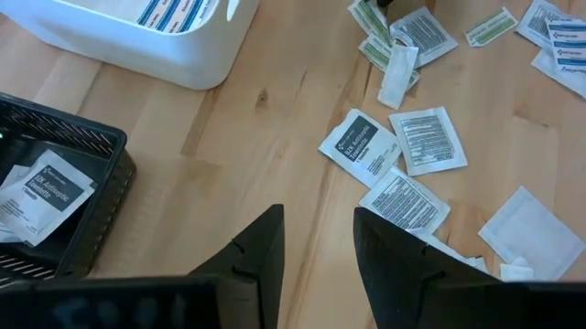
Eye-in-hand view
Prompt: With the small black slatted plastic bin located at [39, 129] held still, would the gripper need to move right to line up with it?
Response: no

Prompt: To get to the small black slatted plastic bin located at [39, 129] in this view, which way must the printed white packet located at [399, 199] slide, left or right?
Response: left

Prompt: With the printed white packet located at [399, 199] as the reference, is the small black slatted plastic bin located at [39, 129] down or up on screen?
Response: up

